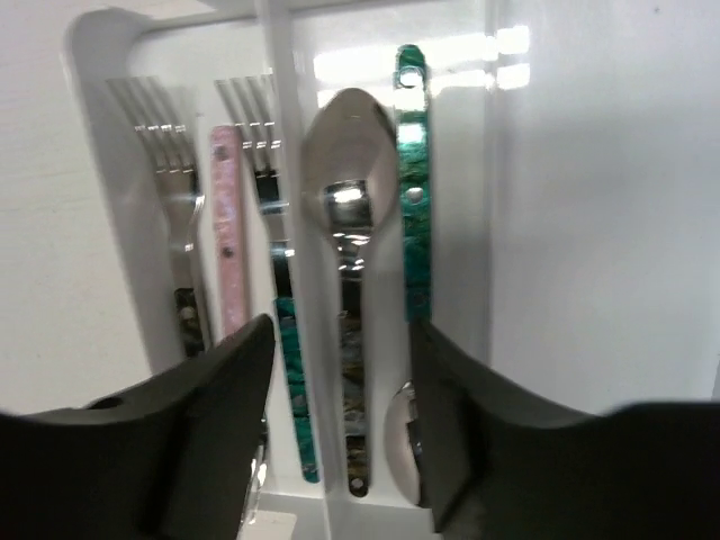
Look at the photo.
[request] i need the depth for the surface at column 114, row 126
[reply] 19.0cm
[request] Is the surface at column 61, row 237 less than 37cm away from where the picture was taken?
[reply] yes
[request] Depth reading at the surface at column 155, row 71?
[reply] 19.8cm
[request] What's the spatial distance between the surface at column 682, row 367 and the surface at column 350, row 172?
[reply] 17.4cm
